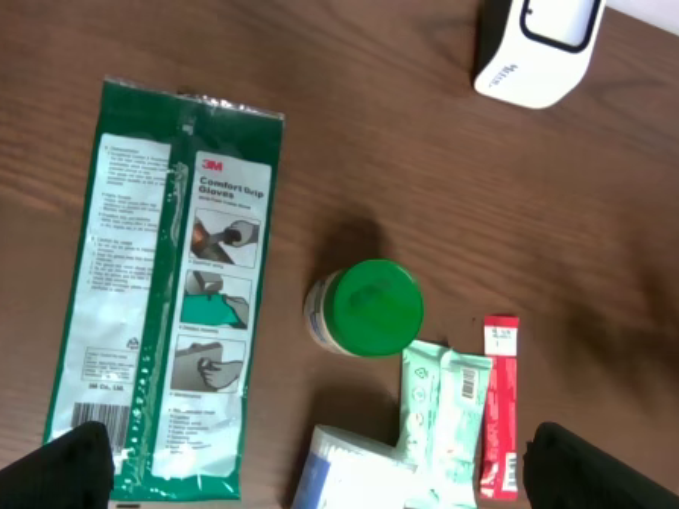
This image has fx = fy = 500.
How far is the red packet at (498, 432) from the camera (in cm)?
42.9
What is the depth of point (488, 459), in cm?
42.0
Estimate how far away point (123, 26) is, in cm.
39.1
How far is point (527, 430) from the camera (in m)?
0.444
